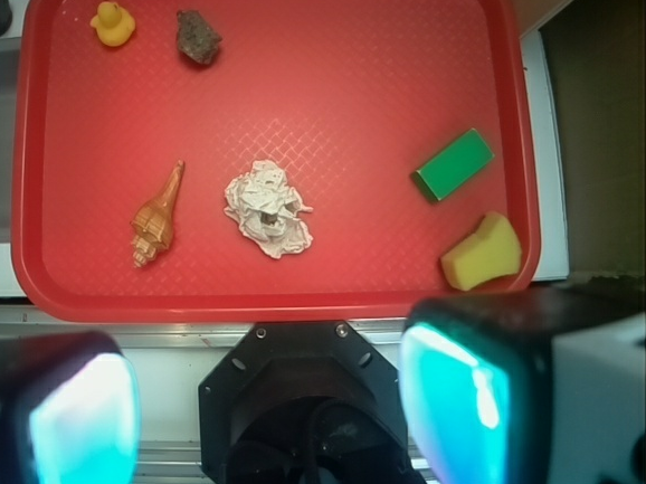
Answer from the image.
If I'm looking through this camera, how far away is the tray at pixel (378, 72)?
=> 29.6 centimetres
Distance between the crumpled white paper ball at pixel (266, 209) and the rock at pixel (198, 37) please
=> 14.6 centimetres
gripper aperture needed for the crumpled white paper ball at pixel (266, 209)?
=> 5.2 centimetres
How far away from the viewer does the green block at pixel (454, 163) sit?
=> 28.2 centimetres
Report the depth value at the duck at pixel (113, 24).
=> 28.5 centimetres
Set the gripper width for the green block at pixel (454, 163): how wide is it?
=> 3.2 centimetres
